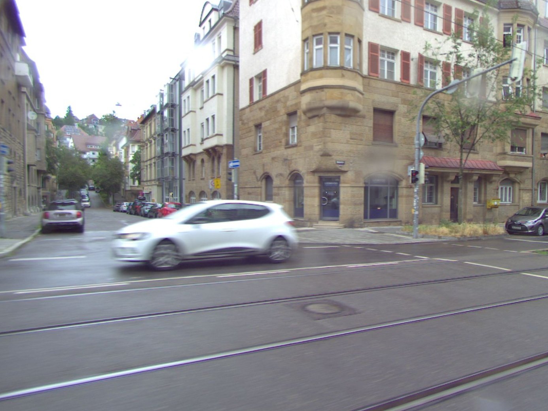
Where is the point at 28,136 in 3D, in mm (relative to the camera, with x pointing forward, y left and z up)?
(44815, 26604, 7216)

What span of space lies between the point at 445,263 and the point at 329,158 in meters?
11.1

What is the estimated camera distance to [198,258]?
27.8ft

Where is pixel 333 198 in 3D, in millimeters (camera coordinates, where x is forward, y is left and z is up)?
(20147, -3122, 332)

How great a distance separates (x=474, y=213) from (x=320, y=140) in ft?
40.8

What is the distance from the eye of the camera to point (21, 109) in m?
43.6

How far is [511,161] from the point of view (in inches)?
968

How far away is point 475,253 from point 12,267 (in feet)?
35.6

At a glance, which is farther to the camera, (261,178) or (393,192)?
(261,178)

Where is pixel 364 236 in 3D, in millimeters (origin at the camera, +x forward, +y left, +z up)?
(15018, -3536, -1155)

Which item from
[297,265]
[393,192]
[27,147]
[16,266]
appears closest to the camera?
[16,266]

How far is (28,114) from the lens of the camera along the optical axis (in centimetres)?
5027

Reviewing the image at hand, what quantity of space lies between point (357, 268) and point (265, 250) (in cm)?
246

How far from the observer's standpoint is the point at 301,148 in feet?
67.3

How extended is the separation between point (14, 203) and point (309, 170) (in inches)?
1143

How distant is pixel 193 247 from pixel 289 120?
1510cm

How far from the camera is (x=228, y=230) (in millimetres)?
8724

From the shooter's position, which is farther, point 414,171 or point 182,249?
point 414,171

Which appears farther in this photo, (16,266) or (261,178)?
(261,178)

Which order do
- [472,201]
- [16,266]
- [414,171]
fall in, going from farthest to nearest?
[472,201] > [414,171] > [16,266]

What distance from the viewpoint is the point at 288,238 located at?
9396 millimetres

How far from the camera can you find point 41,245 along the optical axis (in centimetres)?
1128

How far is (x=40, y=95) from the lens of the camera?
2189 inches
